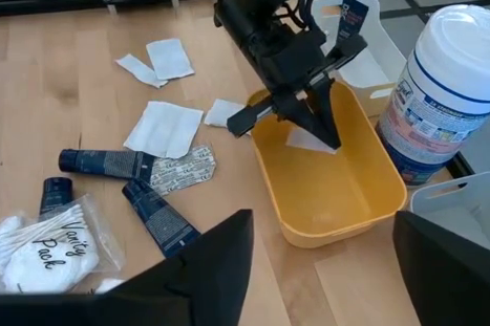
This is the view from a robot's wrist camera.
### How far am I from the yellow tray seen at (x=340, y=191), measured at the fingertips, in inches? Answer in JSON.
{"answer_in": 13.7}

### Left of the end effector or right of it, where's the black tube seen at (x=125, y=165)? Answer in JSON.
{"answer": "left"}

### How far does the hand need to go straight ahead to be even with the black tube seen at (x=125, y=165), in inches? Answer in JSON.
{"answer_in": 11.9}

